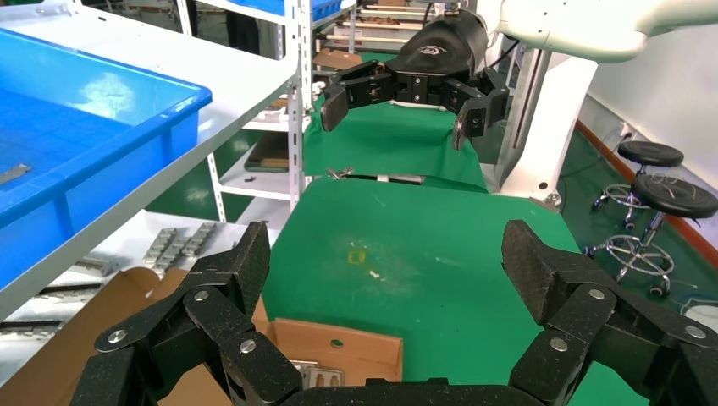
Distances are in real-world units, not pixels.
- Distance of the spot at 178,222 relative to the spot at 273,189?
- around 76.0 centimetres
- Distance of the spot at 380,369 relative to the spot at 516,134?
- around 164.9 centimetres
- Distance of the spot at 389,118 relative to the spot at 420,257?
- around 78.2 centimetres
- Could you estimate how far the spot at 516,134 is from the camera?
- around 184.5 centimetres
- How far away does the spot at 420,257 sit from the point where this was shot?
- around 70.1 centimetres
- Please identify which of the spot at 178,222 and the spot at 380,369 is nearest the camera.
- the spot at 380,369
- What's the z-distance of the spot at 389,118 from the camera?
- around 135.9 centimetres
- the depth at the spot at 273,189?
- around 168.9 centimetres
